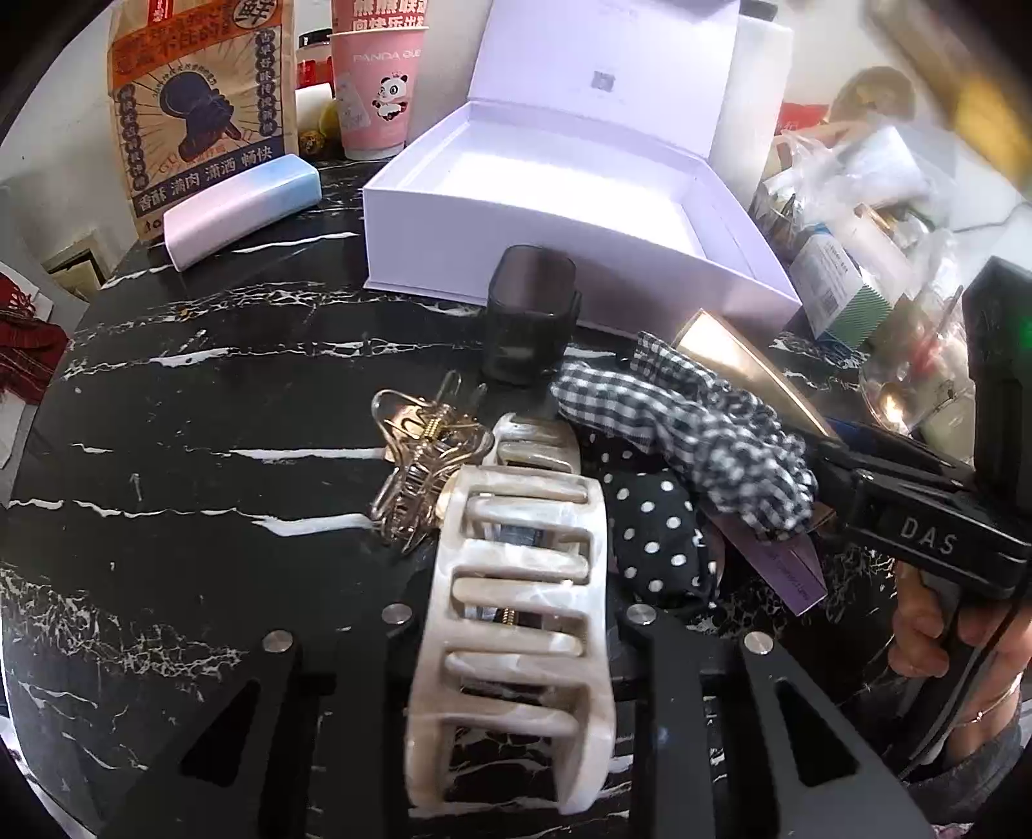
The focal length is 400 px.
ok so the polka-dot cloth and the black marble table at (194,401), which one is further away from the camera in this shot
The black marble table.
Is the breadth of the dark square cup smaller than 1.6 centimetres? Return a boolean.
False
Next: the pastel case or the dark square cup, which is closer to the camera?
The dark square cup.
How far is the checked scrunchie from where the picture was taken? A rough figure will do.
10 centimetres.
